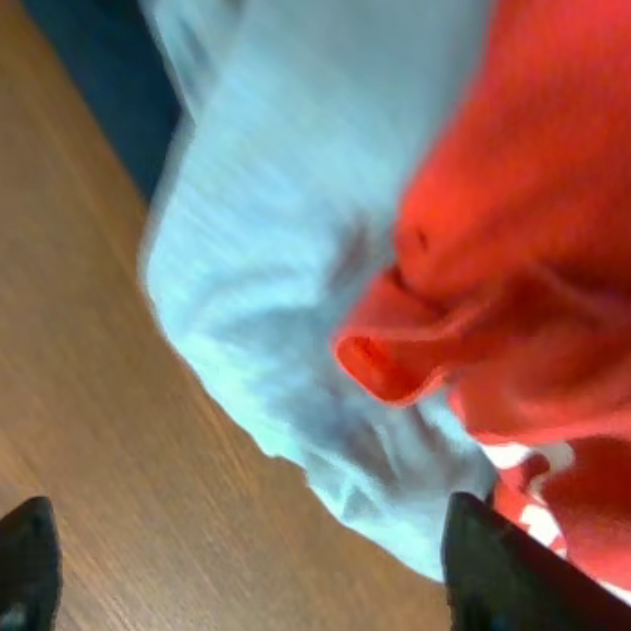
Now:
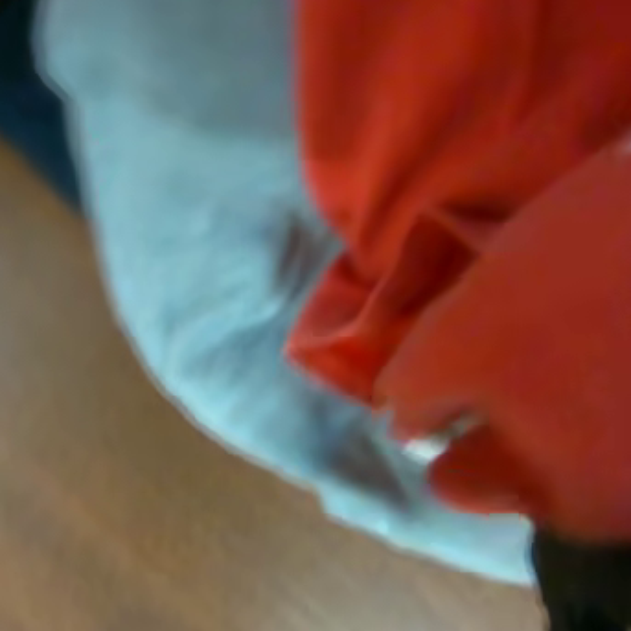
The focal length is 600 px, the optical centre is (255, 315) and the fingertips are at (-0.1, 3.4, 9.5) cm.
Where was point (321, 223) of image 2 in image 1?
[385, 234]
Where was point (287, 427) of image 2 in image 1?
[312, 404]
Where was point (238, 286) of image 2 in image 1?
[297, 269]
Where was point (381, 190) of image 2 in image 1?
[475, 232]
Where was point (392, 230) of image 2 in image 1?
[470, 266]
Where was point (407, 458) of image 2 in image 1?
[409, 449]
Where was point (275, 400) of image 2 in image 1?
[304, 378]
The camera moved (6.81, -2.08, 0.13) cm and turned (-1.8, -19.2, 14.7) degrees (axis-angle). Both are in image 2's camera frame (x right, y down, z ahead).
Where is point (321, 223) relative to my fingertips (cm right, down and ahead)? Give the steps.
Same point in image 1: (385, 234)
Lens distortion: small
Without the rotation = (385, 234) rotated by (1.8, 19.2, -14.7) degrees = (587, 139)
Shift in x = 587 − 321 = 266 px
Pixels from centre = 587 − 255 = 332 px
Depth = (focal length × move right − pixels from centre × move ahead) / shift = (600 × 6.81 − 332 × 0.13) / 266 = (4086 − 43.16) / 266 = 4042.84 / 266 = 15.2 cm
Right of the camera = (x − centre x) × depth / focal length = (321 − 255) × 15.2 / 600 = 1.7 cm
Down from the camera = (y − centre y) × depth / focal length = (223 − 315) × 15.2 / 600 = -2.3 cm
From the fingertips = (right, down, depth) − fingertips = (1.7, -2.3, 15.2) − (-0.1, 3.4, 9.5) = (1.8, -5.7, 5.7) cm
If I closed now, would that point be between the fingertips? no
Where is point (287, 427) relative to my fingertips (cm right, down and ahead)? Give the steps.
Same point in image 1: (312, 404)
Lens distortion: small
Without the rotation = (312, 404) rotated by (1.8, 19.2, -14.7) degrees = (548, 346)
Shift in x = 548 − 287 = 261 px
Pixels from centre = 548 − 255 = 293 px
Depth = (focal length × move right − pixels from centre × move ahead) / shift = (600 × 6.81 − 293 × 0.13) / 261 = (4086 − 38.09) / 261 = 4047.91 / 261 = 15.5 cm
Right of the camera = (x − centre x) × depth / focal length = (287 − 255) × 15.5 / 600 = 0.8 cm
Down from the camera = (y − centre y) × depth / focal length = (427 − 315) × 15.5 / 600 = 2.9 cm
From the fingertips = (right, down, depth) − fingertips = (0.8, 2.9, 15.5) − (-0.1, 3.4, 9.5) = (0.9, -0.5, 6.0) cm
If I closed now, would that point be between the fingertips? no
